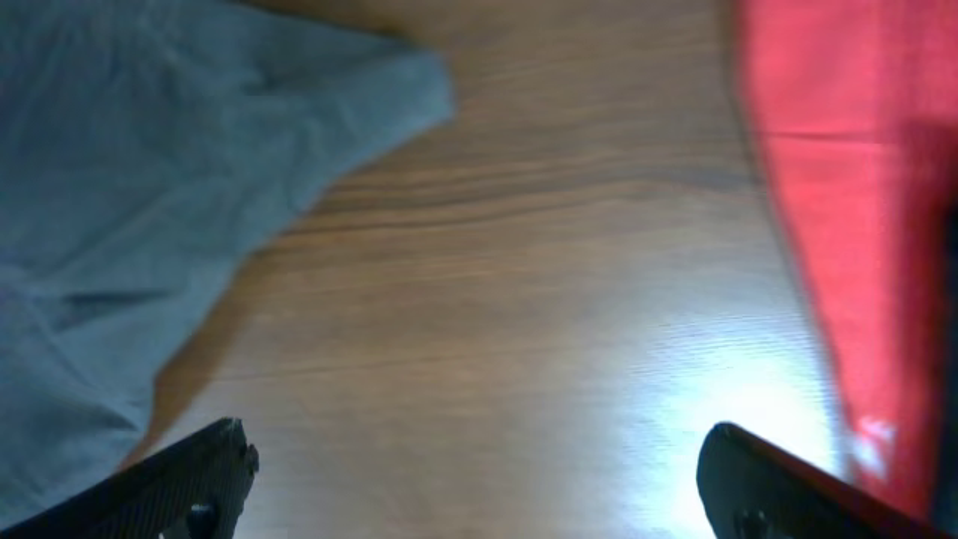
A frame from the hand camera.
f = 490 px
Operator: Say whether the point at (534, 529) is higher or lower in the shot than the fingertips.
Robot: lower
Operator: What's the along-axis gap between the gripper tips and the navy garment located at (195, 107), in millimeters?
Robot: 188 millimeters
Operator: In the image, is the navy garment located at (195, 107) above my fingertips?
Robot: yes
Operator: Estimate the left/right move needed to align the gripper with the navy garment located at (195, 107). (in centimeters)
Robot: 14.6 centimeters to the left
